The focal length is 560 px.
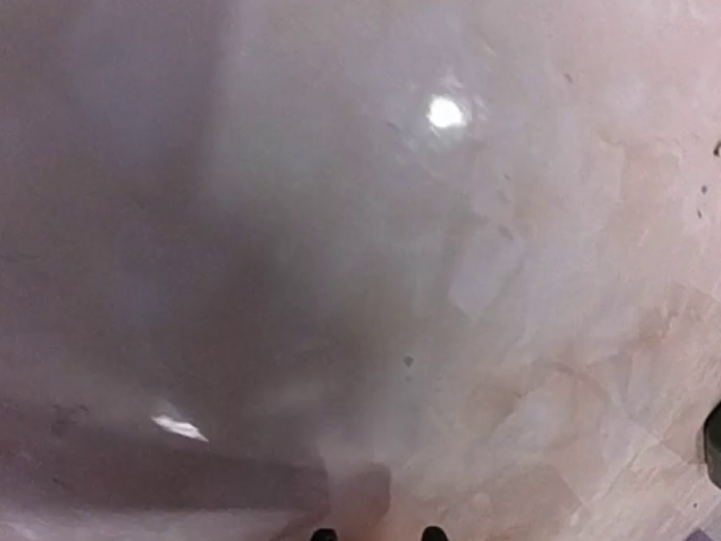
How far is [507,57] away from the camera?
0.079 m

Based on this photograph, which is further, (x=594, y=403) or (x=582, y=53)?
(x=594, y=403)

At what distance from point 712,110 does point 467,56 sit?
0.242 feet

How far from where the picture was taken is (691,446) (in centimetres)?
19.3

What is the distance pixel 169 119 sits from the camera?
2.43 inches

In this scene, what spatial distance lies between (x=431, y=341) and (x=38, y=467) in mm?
68

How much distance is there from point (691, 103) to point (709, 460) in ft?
0.553

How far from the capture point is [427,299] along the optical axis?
91 millimetres

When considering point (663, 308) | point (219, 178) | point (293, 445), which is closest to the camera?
point (219, 178)

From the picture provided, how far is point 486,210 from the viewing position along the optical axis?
0.293 feet

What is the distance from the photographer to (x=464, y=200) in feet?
0.284

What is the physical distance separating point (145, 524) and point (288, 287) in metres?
0.049

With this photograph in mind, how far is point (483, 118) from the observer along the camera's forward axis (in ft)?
0.267

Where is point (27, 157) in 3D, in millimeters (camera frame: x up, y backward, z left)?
(13, -56, 38)

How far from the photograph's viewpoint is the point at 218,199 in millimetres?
69

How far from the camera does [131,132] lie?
0.198 ft

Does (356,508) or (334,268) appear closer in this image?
(334,268)

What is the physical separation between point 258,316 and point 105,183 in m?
0.029

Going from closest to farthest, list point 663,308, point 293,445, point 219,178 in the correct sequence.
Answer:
point 219,178 < point 293,445 < point 663,308

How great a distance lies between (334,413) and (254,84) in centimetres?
5.5

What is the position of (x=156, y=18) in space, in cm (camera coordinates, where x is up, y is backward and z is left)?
(2.8, -5.6, 2.3)

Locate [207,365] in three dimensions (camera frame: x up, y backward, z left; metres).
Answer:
(-0.014, -0.078, 0.022)

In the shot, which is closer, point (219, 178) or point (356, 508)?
point (219, 178)
